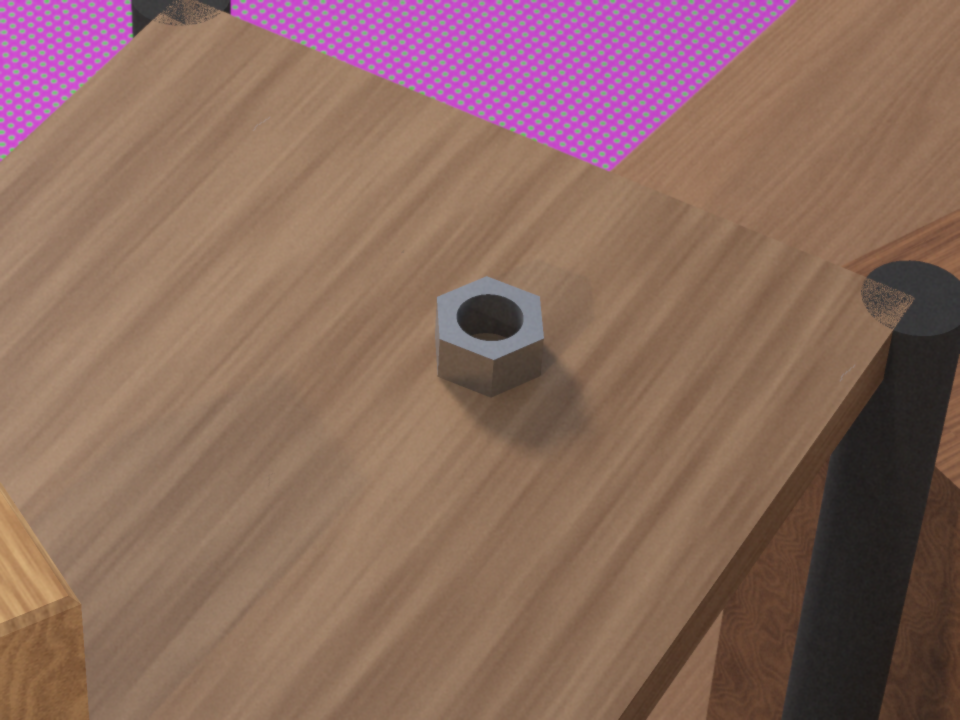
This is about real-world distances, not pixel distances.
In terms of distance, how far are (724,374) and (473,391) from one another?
0.156 ft

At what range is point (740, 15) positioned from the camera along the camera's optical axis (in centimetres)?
260.2

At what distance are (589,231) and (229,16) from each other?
0.097m

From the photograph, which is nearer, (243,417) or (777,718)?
(243,417)

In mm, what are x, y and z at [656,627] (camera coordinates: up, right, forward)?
(-46, 31, 529)

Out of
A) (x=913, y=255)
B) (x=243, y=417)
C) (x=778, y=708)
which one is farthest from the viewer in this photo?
(x=778, y=708)

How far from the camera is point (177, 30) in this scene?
2.093 ft

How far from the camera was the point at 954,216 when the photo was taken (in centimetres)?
71.2

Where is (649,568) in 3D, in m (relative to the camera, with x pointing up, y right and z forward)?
(-0.037, 0.030, 0.539)

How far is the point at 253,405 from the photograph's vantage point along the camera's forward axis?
0.562m

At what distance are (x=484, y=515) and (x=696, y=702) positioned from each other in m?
0.403

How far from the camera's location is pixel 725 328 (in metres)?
0.582

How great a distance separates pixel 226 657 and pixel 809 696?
0.611 feet

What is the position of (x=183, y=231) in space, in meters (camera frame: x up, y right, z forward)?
(0.025, -0.058, 0.595)

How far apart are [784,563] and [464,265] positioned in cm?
16.6

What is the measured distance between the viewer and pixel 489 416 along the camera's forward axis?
56.3 centimetres

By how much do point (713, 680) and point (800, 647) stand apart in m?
0.117

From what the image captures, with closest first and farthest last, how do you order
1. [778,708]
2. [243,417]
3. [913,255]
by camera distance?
[243,417] → [913,255] → [778,708]

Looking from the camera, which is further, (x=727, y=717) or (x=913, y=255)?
(x=727, y=717)

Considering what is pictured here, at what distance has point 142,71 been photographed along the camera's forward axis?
62.8 centimetres

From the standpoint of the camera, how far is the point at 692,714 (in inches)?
36.73

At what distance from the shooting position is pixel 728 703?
0.774 m

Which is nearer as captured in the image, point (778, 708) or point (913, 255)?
point (913, 255)
